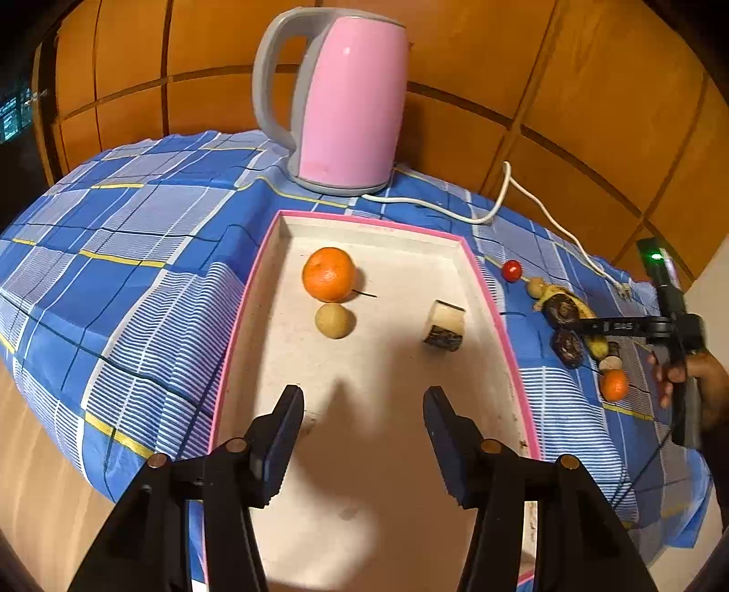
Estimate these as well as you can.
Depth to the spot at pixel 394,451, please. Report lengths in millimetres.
156 millimetres
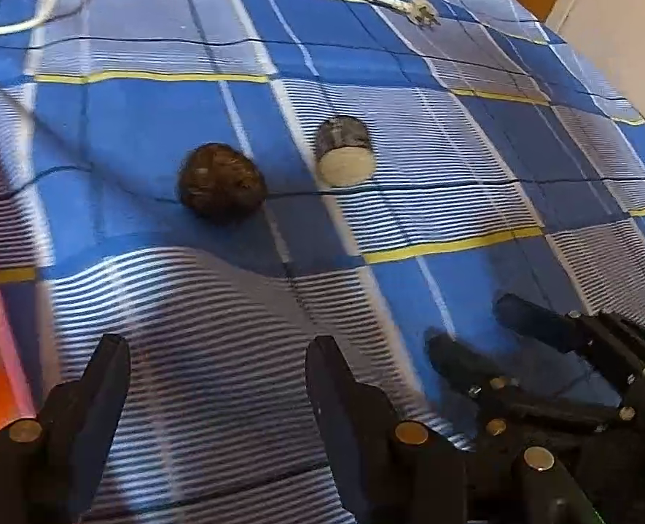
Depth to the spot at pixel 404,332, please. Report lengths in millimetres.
223 millimetres
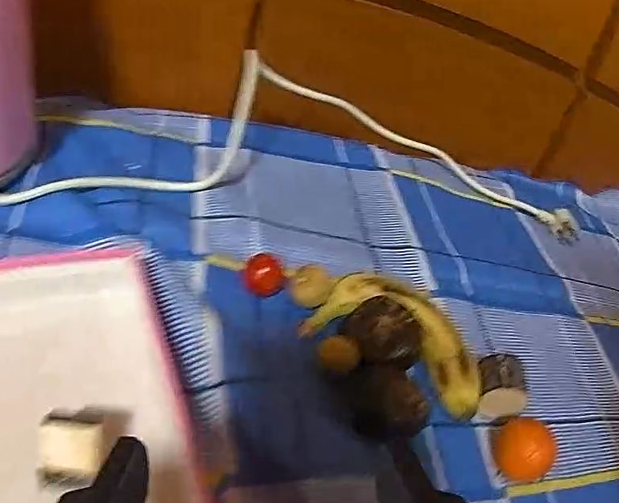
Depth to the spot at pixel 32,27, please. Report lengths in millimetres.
384 millimetres
